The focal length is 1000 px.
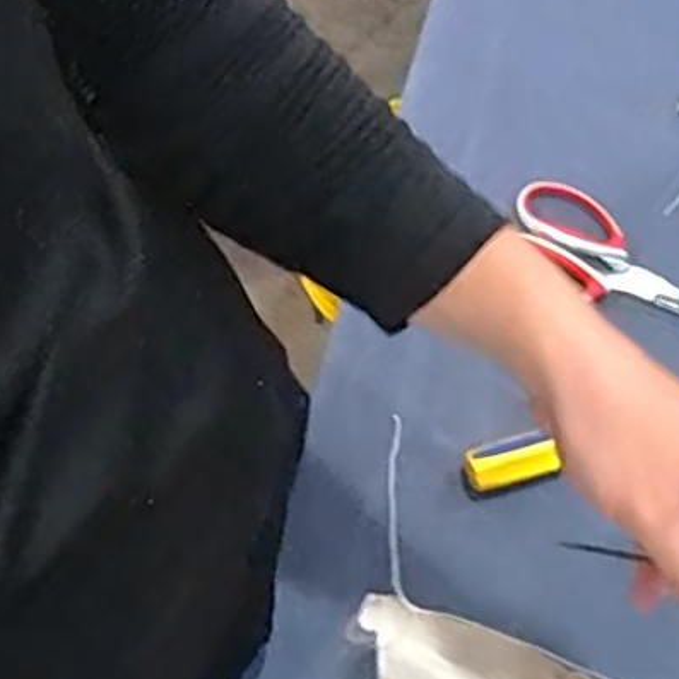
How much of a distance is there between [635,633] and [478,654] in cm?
10.5

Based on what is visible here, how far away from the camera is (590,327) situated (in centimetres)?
41.3

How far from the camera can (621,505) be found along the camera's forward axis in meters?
0.401

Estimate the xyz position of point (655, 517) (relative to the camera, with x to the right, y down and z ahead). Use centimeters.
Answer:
(12.9, 7.3, 39.3)

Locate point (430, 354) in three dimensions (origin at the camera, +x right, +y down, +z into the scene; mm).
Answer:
(69, 12, 735)

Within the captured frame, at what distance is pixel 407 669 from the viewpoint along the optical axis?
22.17 inches

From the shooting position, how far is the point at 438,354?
2.409 ft

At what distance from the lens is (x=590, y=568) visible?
2.158ft

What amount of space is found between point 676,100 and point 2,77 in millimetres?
661

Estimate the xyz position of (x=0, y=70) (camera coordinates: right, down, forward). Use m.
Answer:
(-0.090, -0.073, 0.285)

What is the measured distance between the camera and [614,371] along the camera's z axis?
1.331 ft

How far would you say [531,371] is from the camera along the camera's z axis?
0.421 m

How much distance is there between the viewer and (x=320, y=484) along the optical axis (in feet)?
2.303

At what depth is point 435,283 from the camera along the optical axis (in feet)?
1.436

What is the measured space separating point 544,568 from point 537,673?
0.072 m
